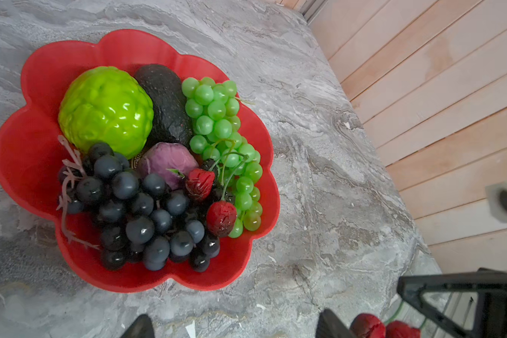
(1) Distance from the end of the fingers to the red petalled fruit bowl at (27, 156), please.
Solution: 19.1 cm
